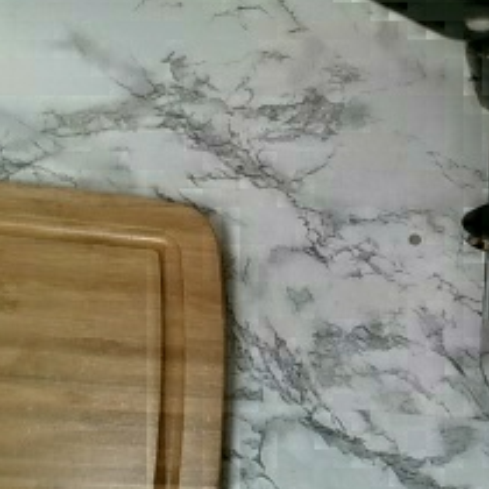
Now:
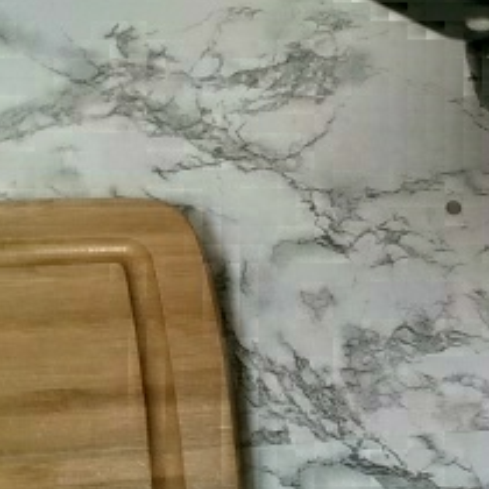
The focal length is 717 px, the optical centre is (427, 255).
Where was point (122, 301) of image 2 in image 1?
[154, 280]
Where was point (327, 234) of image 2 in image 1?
[314, 246]
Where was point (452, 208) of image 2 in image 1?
[414, 239]
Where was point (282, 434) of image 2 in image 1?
[258, 393]
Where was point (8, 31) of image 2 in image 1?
[86, 45]
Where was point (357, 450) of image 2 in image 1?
[312, 414]
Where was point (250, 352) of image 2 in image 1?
[242, 329]
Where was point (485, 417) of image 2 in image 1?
[410, 404]
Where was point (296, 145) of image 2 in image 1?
[301, 172]
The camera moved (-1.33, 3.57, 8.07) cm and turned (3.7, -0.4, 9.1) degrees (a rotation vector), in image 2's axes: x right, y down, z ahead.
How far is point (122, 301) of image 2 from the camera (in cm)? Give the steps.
Match in image 1: (154, 280)
Lens distortion: small
Without the rotation = (154, 280) rotated by (-3.7, 0.4, -9.1) degrees = (169, 369)
Parallax in y = 369 - 301 = 68 px
Pixels from centre = 369 - 255 = 114 px
Depth = (focal length * move down - pixels from centre * move ahead) / parallax = (717 * 3.57 - 114 * 8.07) / 68 = (2559.69 - 919.98) / 68 = 1639.71 / 68 = 24.1 cm
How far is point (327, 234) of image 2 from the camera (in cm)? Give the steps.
Match in image 1: (314, 246)
Lens distortion: small
Without the rotation = (314, 246) rotated by (-3.7, 0.4, -9.1) degrees = (323, 310)
Parallax in y = 310 - 234 = 76 px
Pixels from centre = 310 - 255 = 55 px
Depth = (focal length * move down - pixels from centre * move ahead) / parallax = (717 * 3.57 - 55 * 8.07) / 76 = (2559.69 - 443.85) / 76 = 2115.84 / 76 = 27.8 cm
